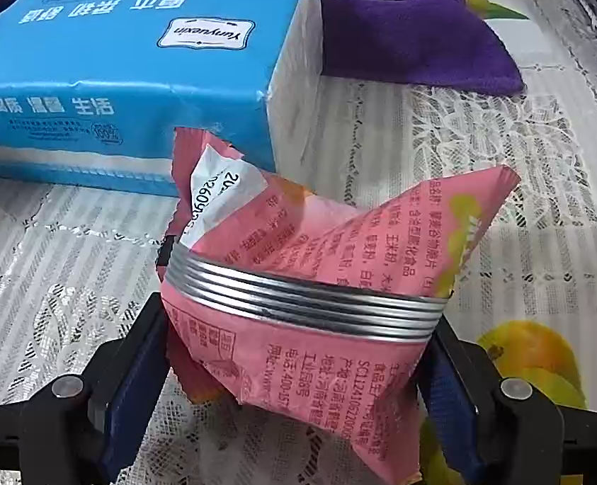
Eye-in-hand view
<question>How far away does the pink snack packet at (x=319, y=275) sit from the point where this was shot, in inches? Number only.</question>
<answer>3.6</answer>
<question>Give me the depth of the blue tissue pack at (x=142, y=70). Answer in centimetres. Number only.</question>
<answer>11.1</answer>
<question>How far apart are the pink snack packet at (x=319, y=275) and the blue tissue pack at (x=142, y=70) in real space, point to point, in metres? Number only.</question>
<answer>0.076</answer>
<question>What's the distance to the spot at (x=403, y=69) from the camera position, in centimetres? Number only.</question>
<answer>18.3</answer>
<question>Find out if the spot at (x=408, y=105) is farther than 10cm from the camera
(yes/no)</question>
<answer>Yes.</answer>
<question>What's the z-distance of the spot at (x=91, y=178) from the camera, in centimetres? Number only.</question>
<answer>15.5</answer>
